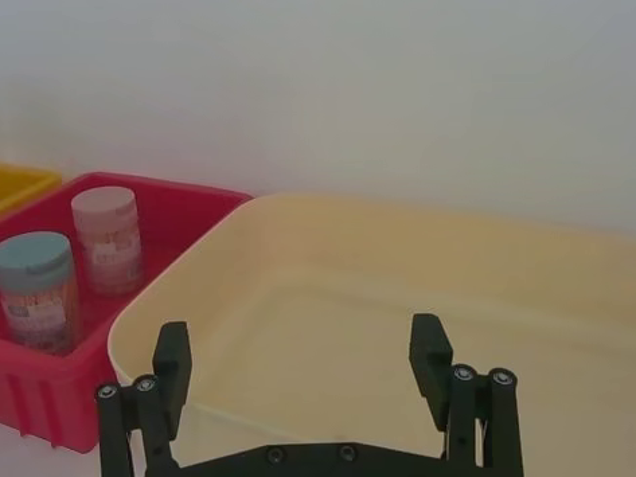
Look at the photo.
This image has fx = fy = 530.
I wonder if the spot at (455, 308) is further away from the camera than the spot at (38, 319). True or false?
True.
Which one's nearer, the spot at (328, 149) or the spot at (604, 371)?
The spot at (604, 371).
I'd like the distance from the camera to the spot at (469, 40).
380 mm.
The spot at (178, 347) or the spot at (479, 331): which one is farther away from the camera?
The spot at (479, 331).
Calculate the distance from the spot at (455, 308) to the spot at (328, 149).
166 mm.
